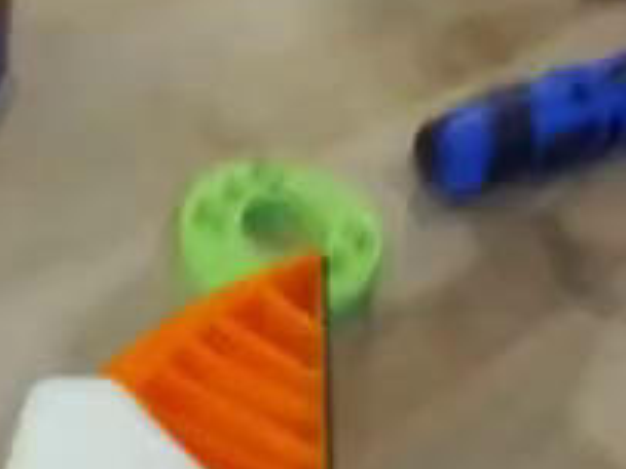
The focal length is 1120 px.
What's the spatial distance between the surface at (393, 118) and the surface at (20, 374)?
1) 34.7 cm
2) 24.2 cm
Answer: 2) 24.2 cm
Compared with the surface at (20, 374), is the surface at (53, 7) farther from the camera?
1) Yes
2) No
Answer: 1) Yes
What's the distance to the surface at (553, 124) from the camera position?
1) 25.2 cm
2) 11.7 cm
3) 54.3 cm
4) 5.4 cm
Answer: 3) 54.3 cm
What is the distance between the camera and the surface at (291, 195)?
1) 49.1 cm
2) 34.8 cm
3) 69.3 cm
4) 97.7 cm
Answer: 1) 49.1 cm
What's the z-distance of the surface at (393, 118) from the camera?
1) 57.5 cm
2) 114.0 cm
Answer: 1) 57.5 cm
